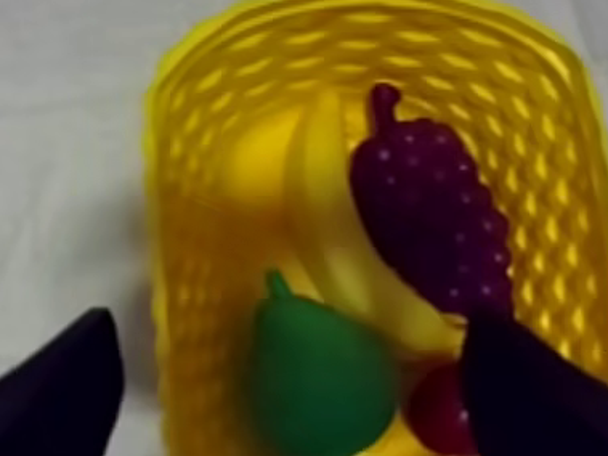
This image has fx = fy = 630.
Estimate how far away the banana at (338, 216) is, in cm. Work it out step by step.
Actual size ≈ 12.3 cm
Opposite edges: (295, 133), (412, 354)
Size in pixels = √((412 − 295)² + (354 − 133)²) = 250 px
Distance from the camera = focal length × actual size / size in pixels = 630 × 12.3 / 250 = 31.0 cm
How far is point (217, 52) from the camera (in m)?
0.235
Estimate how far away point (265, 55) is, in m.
0.263
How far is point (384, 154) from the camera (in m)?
0.288
